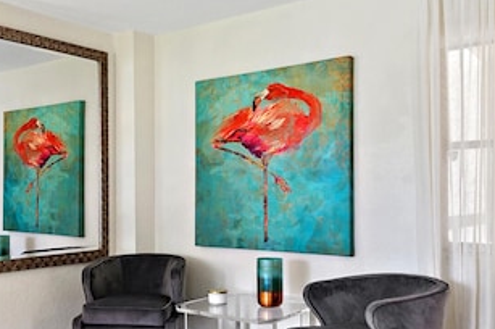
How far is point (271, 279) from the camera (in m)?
3.645
